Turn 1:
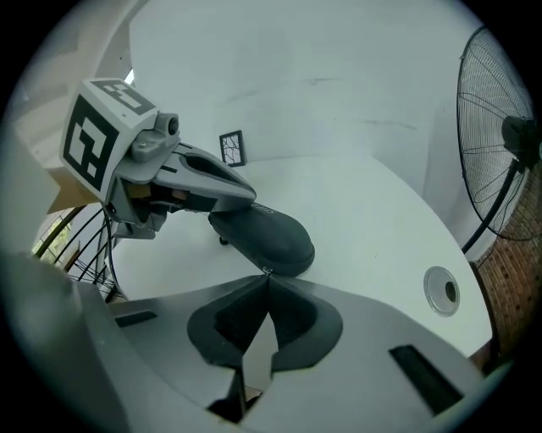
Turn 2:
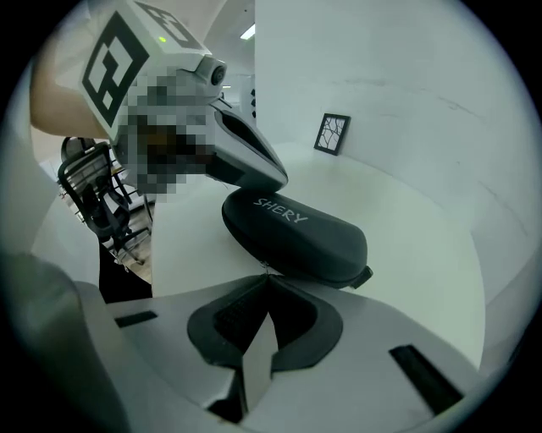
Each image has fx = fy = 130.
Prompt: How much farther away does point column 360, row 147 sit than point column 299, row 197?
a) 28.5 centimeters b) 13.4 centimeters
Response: b

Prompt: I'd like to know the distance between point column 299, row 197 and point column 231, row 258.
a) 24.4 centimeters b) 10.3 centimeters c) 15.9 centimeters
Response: c

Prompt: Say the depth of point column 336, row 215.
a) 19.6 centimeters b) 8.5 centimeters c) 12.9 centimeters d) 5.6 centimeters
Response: a

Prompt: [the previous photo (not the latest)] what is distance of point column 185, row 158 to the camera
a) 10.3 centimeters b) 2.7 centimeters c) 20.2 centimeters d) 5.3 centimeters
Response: a

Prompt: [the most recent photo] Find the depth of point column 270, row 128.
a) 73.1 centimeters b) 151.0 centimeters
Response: a

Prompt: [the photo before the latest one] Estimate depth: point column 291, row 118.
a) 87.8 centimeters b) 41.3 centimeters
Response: b

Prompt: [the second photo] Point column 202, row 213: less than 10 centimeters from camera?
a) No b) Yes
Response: a

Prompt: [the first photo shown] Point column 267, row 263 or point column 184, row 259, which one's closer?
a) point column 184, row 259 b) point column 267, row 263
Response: b

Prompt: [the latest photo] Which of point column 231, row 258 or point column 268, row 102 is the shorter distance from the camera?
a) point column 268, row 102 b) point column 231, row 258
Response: b

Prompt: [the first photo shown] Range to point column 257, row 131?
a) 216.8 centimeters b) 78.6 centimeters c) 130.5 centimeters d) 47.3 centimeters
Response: d

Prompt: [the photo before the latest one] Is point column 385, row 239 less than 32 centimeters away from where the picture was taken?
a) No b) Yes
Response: b

